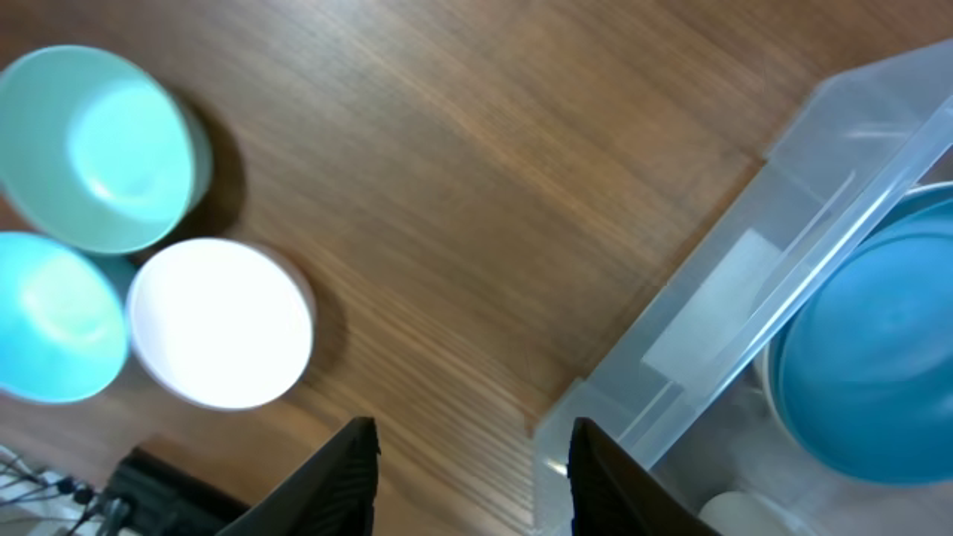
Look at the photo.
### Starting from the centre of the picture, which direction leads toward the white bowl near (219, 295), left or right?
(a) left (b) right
(a)

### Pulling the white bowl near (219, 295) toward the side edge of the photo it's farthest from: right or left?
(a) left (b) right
(b)

